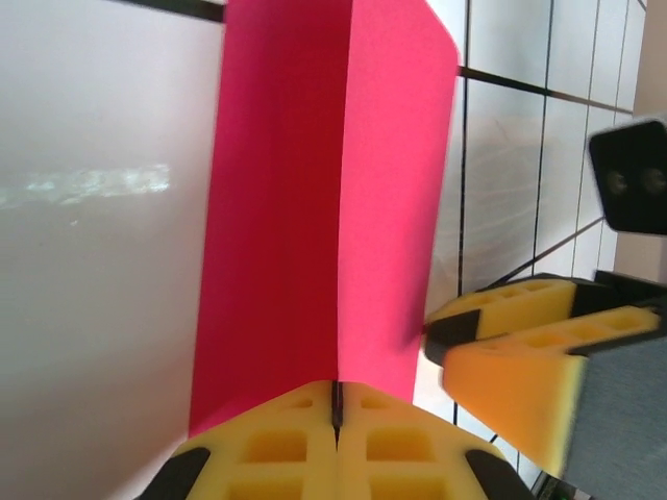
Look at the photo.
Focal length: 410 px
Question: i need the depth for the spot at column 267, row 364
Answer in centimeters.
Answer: 10.6 centimeters

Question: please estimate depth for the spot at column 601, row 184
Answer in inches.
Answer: 6.7 inches

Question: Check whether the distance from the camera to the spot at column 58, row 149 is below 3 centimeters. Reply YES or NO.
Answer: NO

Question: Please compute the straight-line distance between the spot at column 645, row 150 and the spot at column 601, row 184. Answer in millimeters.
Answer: 26 millimeters

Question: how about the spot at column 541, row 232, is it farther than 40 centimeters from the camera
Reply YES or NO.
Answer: NO

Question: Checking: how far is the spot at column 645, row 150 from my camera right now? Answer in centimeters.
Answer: 14.5 centimeters

